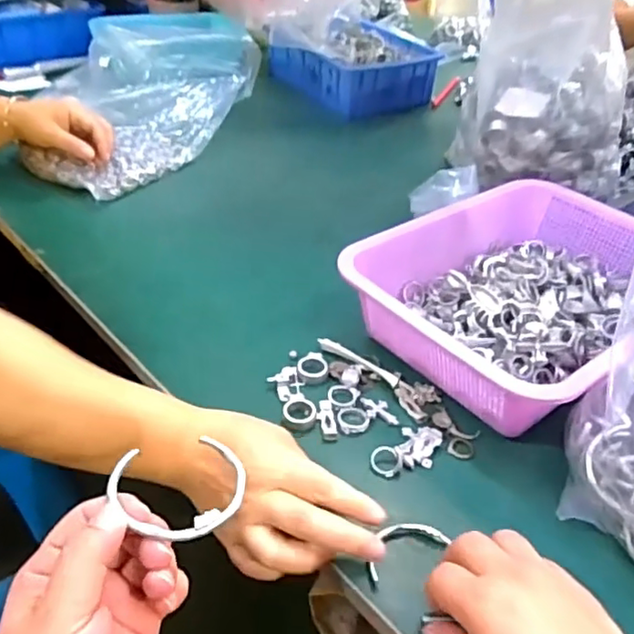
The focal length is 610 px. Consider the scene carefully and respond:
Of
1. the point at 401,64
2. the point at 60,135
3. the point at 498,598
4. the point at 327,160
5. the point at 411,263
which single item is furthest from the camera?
the point at 401,64

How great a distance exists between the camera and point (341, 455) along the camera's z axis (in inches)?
17.44

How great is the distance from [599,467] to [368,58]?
813 millimetres

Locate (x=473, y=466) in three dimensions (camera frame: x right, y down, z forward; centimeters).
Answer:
(11.4, 10.9, 44.1)

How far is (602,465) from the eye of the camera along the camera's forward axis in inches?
15.44

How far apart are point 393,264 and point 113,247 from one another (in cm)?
31.6

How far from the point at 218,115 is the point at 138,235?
25.8 centimetres

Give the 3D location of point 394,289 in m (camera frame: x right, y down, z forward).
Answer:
(0.072, -0.026, 0.561)

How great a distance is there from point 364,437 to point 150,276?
0.31 meters

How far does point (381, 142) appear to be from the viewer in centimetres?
93.3

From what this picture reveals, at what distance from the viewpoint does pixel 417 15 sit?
247.9 centimetres

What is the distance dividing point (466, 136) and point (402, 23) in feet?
2.66

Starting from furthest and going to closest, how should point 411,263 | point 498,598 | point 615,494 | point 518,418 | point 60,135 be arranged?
point 60,135
point 411,263
point 518,418
point 615,494
point 498,598

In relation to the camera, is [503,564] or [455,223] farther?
[455,223]

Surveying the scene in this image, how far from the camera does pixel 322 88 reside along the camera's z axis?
1008 millimetres

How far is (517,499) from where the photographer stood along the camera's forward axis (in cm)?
42.2

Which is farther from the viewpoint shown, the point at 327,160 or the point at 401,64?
the point at 401,64

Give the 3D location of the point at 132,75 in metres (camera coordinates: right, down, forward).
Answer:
(-0.252, -0.331, 0.829)

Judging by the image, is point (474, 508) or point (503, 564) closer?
point (503, 564)

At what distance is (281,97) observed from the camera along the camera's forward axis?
1051 millimetres

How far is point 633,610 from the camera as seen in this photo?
0.37 meters

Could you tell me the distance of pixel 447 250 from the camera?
0.60m

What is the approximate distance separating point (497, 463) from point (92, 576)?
0.959 ft
